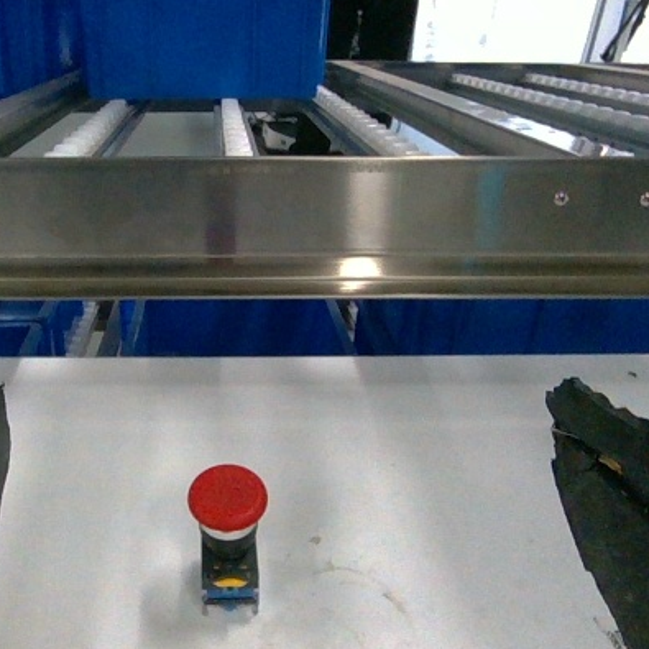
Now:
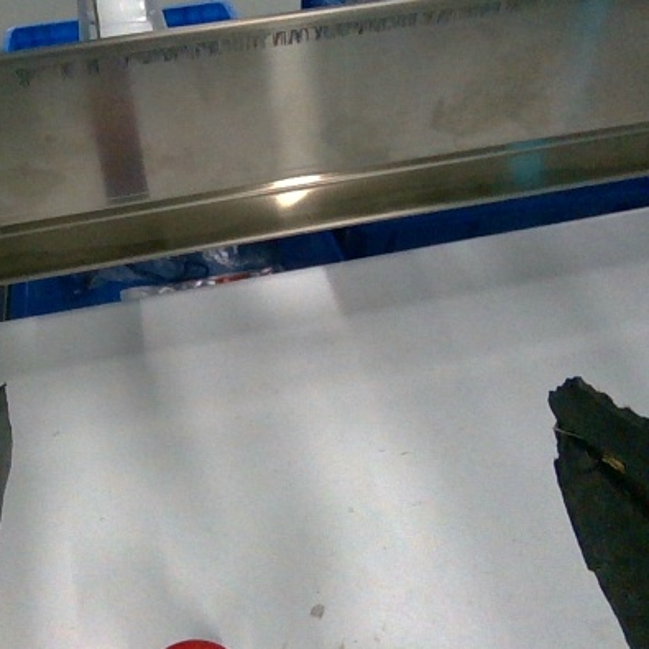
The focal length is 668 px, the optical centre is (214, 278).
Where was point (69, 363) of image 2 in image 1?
[166, 384]
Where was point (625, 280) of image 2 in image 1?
hidden
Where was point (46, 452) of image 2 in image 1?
[143, 428]
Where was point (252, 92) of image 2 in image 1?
[309, 195]
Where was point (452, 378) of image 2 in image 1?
[436, 428]
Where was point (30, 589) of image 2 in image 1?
[119, 496]
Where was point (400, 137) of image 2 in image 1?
[396, 237]
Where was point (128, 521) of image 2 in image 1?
[192, 472]
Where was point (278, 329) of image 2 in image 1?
[315, 385]
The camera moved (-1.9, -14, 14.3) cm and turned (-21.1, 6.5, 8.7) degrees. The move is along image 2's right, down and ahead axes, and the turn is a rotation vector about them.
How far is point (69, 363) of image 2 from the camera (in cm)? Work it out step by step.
In image 1: (166, 384)
Lens distortion: small
Corrected for the turn = (166, 384) rotated by (21.1, -6.5, -8.7) degrees = (86, 148)
Shift in y = 148 - 363 = -215 px
Pixels from centre = 148 - 278 = -130 px
Depth = (focal length * move down - pixels from centre * move ahead) / shift = (668 * (-14) - (-130) * 14.3) / (-215) = (-9352 - (-1859)) / (-215) = -7493 / (-215) = 34.9 cm
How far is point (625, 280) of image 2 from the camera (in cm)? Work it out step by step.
In image 1: hidden, so can't triangulate
Estimated depth: about 36.7 cm
